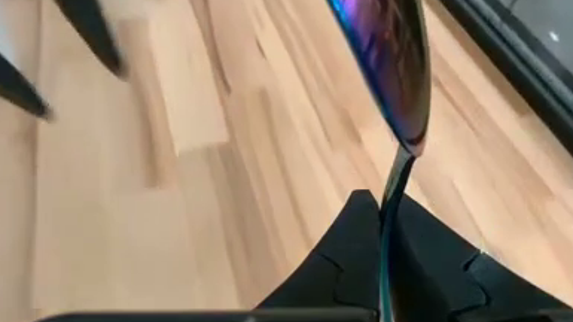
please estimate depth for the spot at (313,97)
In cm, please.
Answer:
39.9 centimetres
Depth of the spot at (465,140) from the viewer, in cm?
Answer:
36.8 centimetres
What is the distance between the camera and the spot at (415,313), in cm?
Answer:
7.8 centimetres
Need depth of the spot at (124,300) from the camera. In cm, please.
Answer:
29.8 centimetres
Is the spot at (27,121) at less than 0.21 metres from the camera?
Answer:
No
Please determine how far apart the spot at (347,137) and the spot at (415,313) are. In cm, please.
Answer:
29.8 centimetres
